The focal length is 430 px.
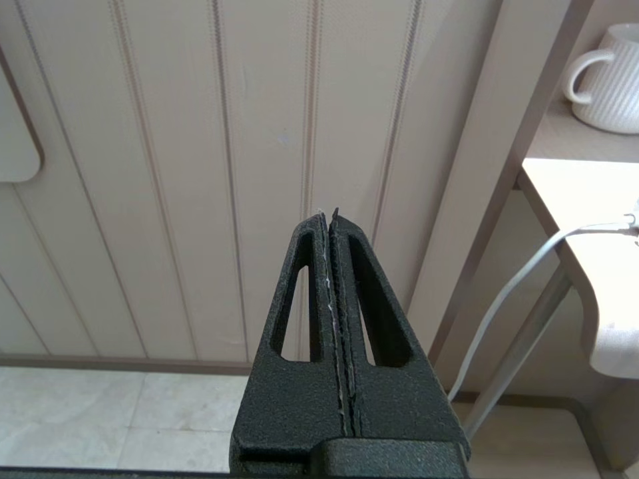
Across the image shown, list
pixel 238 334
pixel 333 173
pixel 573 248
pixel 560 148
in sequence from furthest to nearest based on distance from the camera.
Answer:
pixel 238 334 → pixel 333 173 → pixel 560 148 → pixel 573 248

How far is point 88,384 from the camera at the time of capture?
2.889ft

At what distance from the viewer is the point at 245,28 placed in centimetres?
50.9

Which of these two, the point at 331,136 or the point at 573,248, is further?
the point at 331,136

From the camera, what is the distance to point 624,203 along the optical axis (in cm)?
40.0

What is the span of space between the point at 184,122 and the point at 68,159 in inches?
7.33

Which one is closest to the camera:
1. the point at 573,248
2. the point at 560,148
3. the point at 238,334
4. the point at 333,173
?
the point at 573,248

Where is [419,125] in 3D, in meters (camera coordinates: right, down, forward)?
(0.135, -0.155, 0.599)

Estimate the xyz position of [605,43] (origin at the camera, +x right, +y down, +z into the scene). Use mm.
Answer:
(299, -206, 473)

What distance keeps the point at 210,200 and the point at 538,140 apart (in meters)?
0.447

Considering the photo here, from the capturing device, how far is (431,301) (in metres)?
0.684

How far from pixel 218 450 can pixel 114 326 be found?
326mm

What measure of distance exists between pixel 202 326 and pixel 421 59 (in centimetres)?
62.6

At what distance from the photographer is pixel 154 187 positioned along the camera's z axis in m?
0.639

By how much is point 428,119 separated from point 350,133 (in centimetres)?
10.6

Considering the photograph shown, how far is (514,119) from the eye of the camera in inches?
16.64

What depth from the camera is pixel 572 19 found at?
13.72 inches

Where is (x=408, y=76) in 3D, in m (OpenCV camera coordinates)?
(0.111, -0.207, 0.556)

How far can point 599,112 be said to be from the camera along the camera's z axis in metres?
0.493

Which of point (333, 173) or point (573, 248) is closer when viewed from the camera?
point (573, 248)

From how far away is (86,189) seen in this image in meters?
0.632

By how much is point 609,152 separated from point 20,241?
84.4 centimetres

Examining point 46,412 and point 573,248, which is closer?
point 573,248
